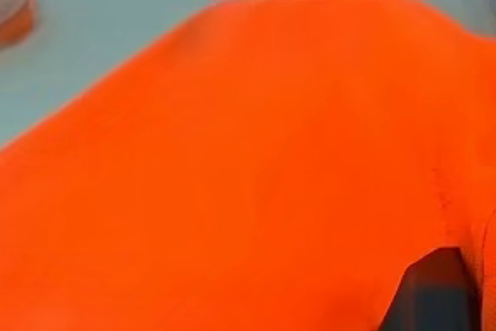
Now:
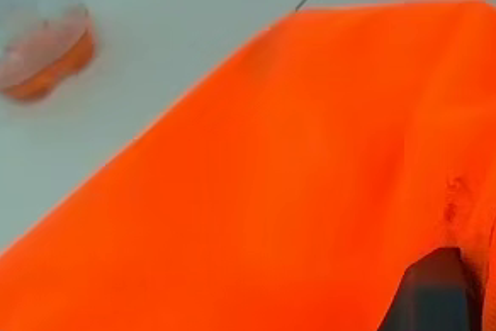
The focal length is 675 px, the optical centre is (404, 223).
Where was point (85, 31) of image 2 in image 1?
[25, 4]
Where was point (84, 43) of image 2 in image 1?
[22, 16]
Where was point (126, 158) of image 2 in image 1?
[41, 124]
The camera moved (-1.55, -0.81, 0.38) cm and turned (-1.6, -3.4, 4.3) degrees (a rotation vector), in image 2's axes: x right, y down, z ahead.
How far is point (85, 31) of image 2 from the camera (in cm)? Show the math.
Same point in image 1: (25, 4)
Lens distortion: too large to triangulate
Depth by eye ≈ 31.6 cm
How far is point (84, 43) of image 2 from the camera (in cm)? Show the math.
Same point in image 1: (22, 16)
Lens distortion: too large to triangulate
Depth by eye ≈ 31.6 cm
